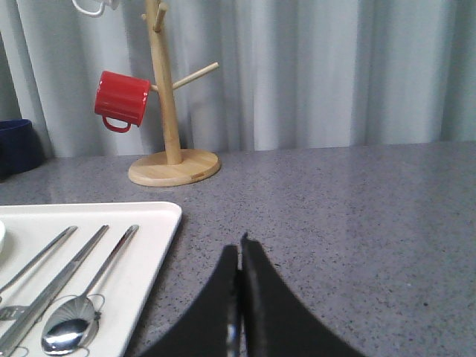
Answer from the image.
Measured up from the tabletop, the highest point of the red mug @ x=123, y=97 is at 15.5 centimeters.
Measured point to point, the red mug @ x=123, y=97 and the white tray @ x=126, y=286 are 28.2 centimeters apart.
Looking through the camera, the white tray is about 33.3 centimeters away.
